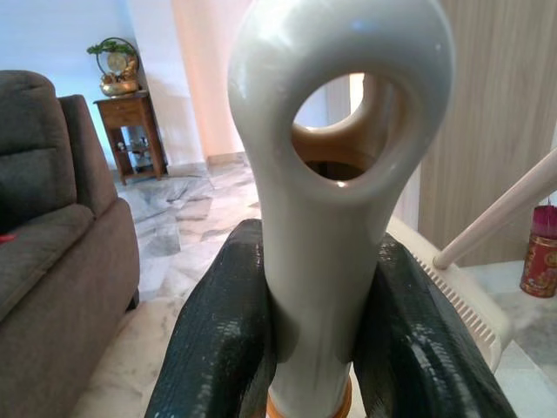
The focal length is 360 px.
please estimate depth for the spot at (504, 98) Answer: 109.4 cm
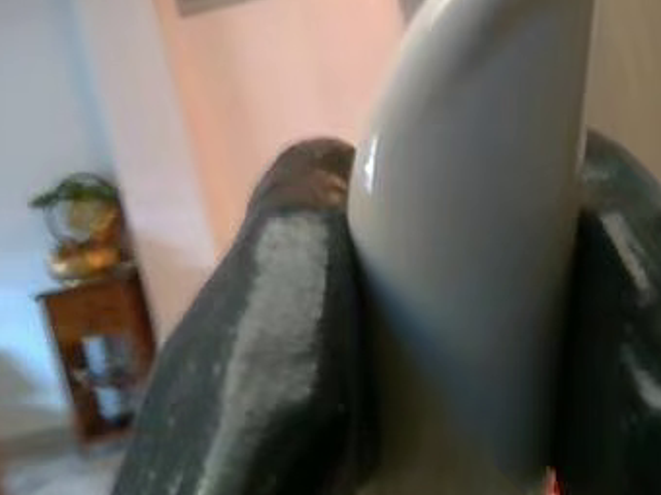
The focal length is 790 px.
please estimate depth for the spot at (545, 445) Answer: 7.6 cm
